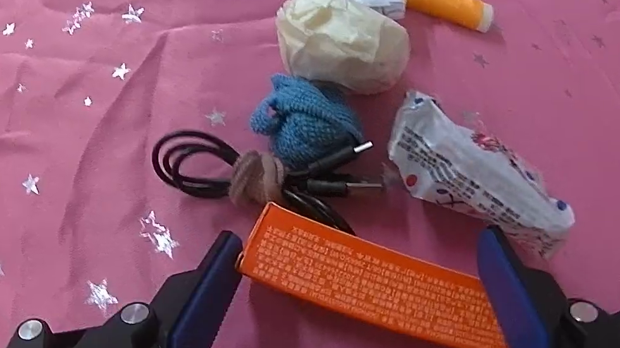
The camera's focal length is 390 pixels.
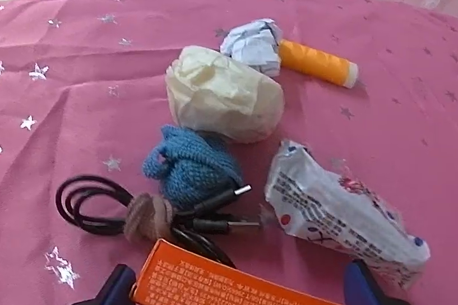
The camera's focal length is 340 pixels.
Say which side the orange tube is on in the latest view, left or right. right
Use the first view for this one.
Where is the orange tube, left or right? right
